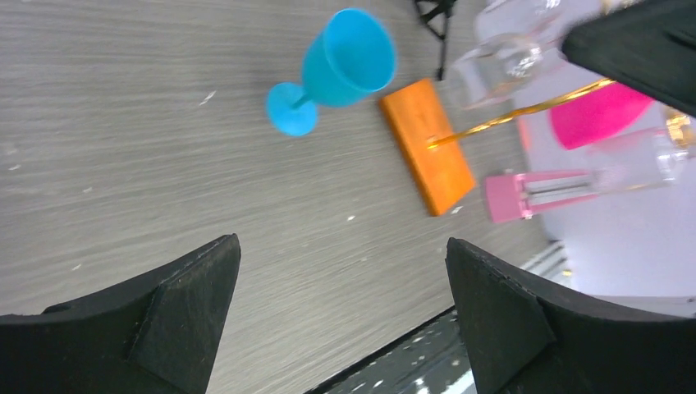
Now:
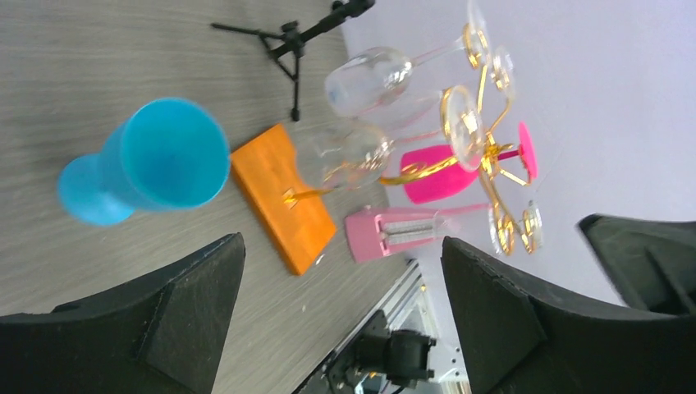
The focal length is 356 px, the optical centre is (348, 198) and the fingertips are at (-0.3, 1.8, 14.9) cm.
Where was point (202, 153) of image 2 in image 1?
[374, 61]
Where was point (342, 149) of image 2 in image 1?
[492, 62]
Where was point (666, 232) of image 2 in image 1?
out of view
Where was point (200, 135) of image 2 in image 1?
[376, 46]
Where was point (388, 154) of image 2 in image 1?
[539, 60]
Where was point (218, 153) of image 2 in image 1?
[388, 60]
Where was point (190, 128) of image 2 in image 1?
[369, 40]
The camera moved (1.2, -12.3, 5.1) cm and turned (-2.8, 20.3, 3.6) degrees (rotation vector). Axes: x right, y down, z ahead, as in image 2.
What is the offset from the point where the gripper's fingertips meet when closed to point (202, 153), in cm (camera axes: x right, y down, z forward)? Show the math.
Match in image 1: (374, 61)
Lens distortion: small
Corrected for the turn = (374, 61) rotated by (2.8, -20.3, -3.6) degrees = (234, 37)
Parallax in y = 37 − 153 = -116 px
Pixels from centre = 37 − 198 = -161 px
Depth = (focal length × move down − pixels from centre × move ahead) / parallax = (356 × (-12.3) − (-161) × 5.1) / (-116) = (-4378.8 − (-821.1)) / (-116) = -3557.7 / (-116) = 30.7 cm
Right of the camera = (x − centre x) × depth / focal length = (202 − 348) × 30.7 / 356 = -12.6 cm
Down from the camera = (y − centre y) × depth / focal length = (153 − 198) × 30.7 / 356 = -3.9 cm
From the fingertips = (right, down, depth) − fingertips = (-12.6, -3.9, 30.7) − (-0.3, 1.8, 14.9) = (-12.3, -5.7, 15.8) cm
Is that point where the fingertips would close? no
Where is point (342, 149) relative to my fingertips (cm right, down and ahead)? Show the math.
Match in image 1: (492, 62)
Lens distortion: small
Corrected for the turn = (492, 62) rotated by (2.8, -20.3, -3.6) degrees = (351, 47)
Parallax in y = 47 − 149 = -102 px
Pixels from centre = 47 − 198 = -151 px
Depth = (focal length × move down − pixels from centre × move ahead) / parallax = (356 × (-12.3) − (-151) × 5.1) / (-102) = (-4378.8 − (-770.1)) / (-102) = -3608.7 / (-102) = 35.4 cm
Right of the camera = (x − centre x) × depth / focal length = (342 − 348) × 35.4 / 356 = -0.6 cm
Down from the camera = (y − centre y) × depth / focal length = (149 − 198) × 35.4 / 356 = -4.9 cm
From the fingertips = (right, down, depth) − fingertips = (-0.6, -4.9, 35.4) − (-0.3, 1.8, 14.9) = (-0.3, -6.7, 20.5) cm
Is that point where the fingertips would close? no
